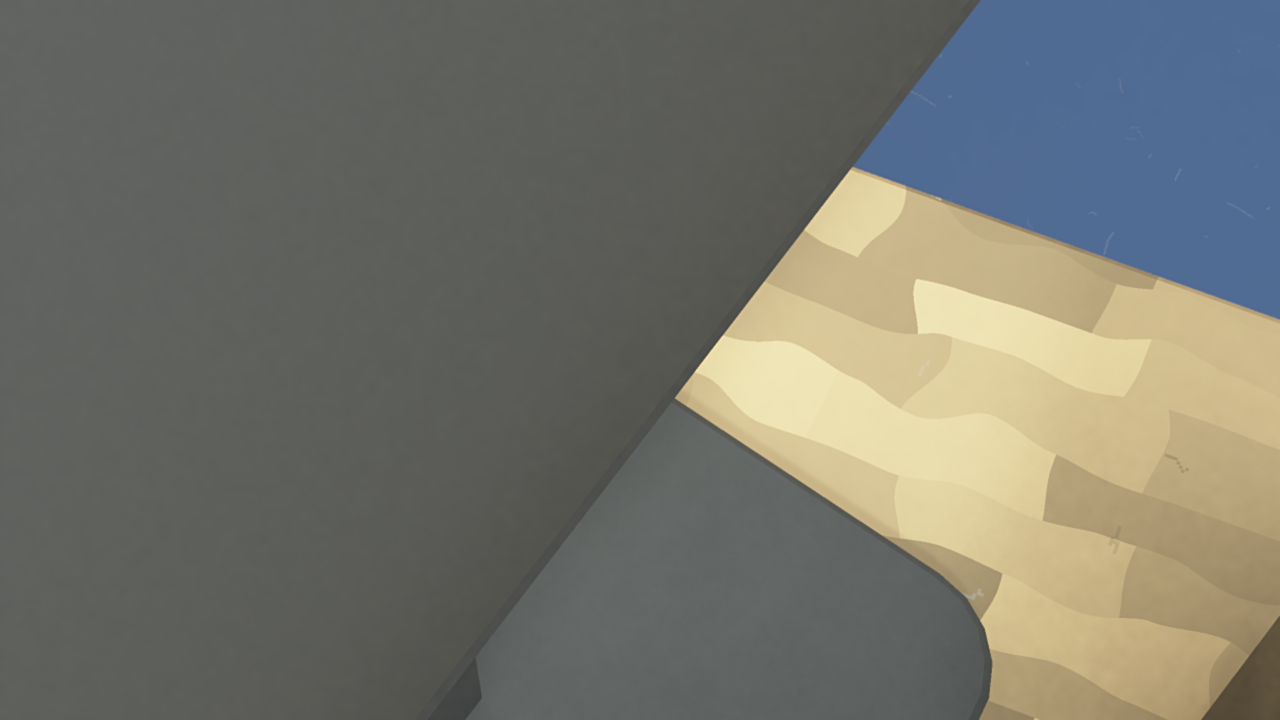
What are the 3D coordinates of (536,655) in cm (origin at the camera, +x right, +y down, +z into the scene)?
(-2.3, 6.4, 57.9)

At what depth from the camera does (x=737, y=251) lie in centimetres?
49.6

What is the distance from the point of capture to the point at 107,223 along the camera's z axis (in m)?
0.258

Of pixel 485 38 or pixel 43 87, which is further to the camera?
pixel 485 38

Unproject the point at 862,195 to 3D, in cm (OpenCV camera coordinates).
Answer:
(5.3, -3.9, 63.6)

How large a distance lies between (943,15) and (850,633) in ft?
0.454

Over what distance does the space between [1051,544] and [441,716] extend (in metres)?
0.147

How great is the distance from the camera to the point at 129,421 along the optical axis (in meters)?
0.291

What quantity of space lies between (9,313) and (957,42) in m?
1.168

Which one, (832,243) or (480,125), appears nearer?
(480,125)

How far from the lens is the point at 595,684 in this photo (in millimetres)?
577

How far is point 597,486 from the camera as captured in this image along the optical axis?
51.0 centimetres

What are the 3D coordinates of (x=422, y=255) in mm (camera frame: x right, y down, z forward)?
(-28, -14, 343)

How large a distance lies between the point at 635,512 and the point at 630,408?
102mm

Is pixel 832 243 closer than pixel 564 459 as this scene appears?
No

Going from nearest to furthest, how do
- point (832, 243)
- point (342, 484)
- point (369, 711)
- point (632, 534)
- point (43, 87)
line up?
point (43, 87), point (342, 484), point (369, 711), point (632, 534), point (832, 243)

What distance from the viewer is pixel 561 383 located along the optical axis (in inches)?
17.34

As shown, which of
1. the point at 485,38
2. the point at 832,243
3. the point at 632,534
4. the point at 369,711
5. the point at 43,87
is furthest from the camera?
the point at 832,243

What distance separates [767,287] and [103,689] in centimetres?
31.4

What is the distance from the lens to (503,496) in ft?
1.476

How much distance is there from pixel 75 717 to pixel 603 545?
267 mm

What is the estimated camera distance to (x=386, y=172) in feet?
1.033

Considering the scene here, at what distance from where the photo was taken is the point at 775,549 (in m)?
0.589
